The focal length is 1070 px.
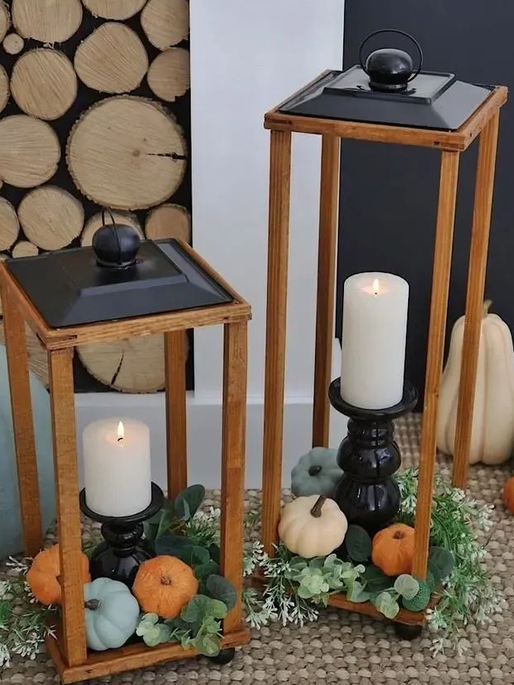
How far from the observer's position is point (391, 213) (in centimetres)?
204

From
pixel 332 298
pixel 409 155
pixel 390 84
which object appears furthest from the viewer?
pixel 409 155

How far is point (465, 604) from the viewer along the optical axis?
5.10 ft

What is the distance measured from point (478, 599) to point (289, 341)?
1.78 feet

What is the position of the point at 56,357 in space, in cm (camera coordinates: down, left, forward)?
(2, 23, 122)

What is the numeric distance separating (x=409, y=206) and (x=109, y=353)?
24.8 inches

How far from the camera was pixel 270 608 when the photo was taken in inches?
60.9

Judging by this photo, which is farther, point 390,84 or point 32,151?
point 32,151

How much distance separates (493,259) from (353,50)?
1.60 ft

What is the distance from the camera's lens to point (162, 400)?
1.94m

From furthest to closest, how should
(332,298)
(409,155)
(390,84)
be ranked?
(409,155) → (332,298) → (390,84)

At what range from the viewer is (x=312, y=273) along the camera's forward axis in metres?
1.82

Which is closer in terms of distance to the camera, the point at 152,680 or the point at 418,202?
the point at 152,680

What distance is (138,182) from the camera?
1.81 meters

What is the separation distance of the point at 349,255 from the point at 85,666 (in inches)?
39.0

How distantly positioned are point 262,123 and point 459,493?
0.68 meters

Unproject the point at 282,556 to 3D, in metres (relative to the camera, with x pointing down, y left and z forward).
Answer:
(0.31, -0.04, 1.56)

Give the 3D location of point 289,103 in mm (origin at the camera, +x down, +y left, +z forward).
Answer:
(-307, -42, 1379)

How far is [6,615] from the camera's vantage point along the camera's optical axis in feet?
4.93

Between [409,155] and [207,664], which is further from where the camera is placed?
[409,155]

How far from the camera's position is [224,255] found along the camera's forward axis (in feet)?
5.91

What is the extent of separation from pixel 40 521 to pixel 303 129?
0.69 m

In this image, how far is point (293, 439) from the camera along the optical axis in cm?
191
